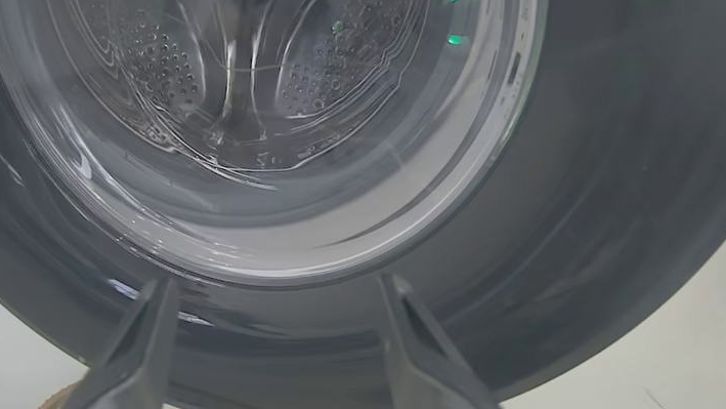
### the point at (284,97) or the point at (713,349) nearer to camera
The point at (284,97).

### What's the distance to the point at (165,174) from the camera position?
14.7 inches.

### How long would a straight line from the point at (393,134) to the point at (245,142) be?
4.5 inches.

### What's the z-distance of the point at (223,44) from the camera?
14.0 inches.

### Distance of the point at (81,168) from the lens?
13.4 inches.

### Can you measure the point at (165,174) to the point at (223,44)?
4.2 inches.

